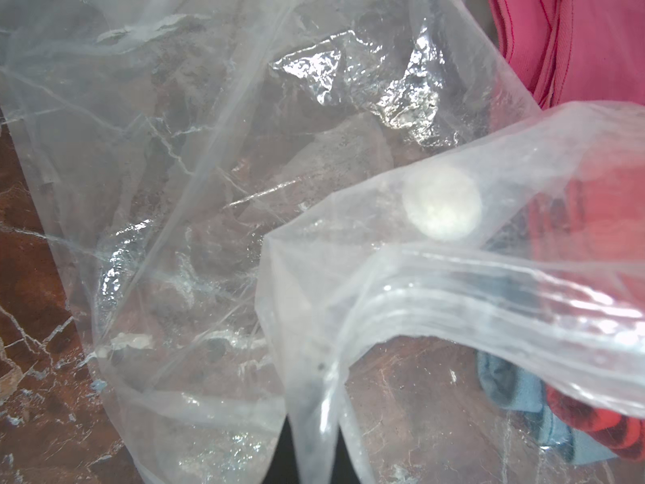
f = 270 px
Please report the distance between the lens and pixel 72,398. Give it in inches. approx. 7.8 inches
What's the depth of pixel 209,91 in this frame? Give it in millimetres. approx. 262 millimetres
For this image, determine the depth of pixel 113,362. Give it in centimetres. approx. 20.8 centimetres
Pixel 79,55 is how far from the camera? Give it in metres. approx. 0.238 metres
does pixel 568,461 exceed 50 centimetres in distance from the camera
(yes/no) no
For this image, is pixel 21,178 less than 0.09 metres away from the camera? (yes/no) no
